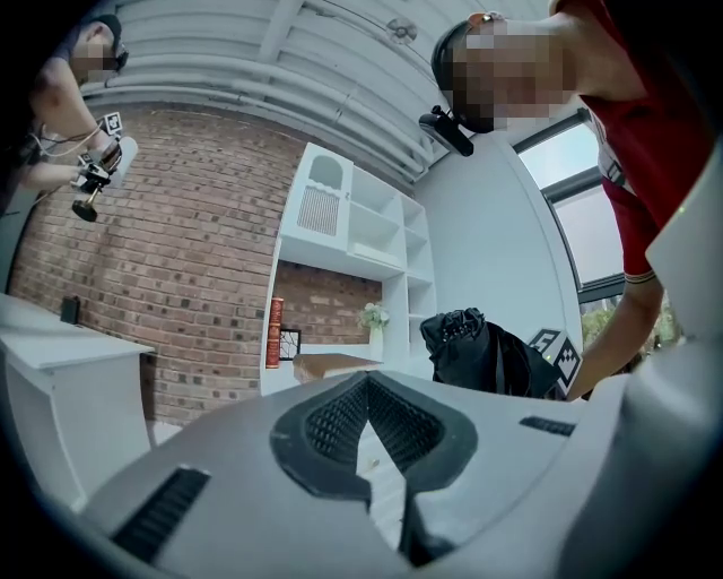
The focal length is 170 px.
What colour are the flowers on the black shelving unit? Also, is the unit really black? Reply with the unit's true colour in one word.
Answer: White
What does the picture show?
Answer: A fisheye view past a gripper's dark textured fingers shows two people with blurred faces in a room with a brick wall, white shelving and a window, one of them near a black bundled item.
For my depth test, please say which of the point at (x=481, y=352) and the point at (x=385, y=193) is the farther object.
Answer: Probably the point at (x=385, y=193).
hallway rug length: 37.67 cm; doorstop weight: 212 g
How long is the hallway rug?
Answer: 37.67 cm
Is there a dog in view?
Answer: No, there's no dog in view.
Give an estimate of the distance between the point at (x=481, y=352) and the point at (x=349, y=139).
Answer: 1.84 meters
